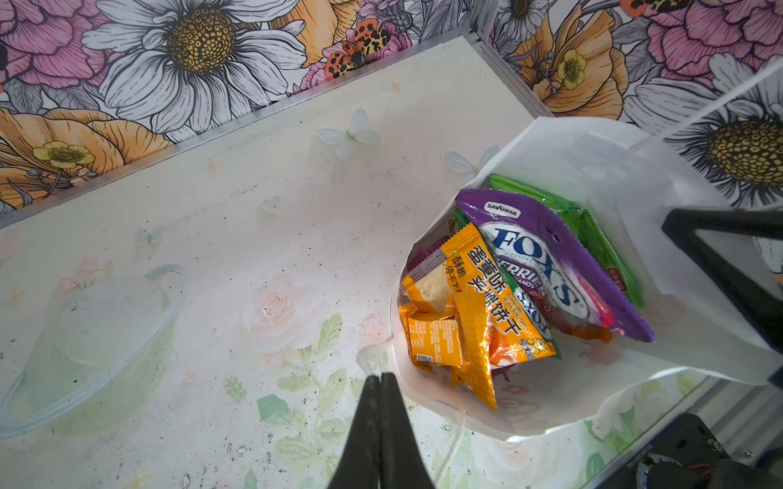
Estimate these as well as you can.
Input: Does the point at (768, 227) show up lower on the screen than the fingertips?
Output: No
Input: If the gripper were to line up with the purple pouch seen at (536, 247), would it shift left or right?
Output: Right
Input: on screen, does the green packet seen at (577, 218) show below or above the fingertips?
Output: Above
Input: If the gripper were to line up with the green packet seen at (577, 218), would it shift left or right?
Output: Right
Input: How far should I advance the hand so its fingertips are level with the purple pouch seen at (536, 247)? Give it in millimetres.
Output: 111 mm
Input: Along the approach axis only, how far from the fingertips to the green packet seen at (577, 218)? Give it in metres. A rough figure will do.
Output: 0.18 m
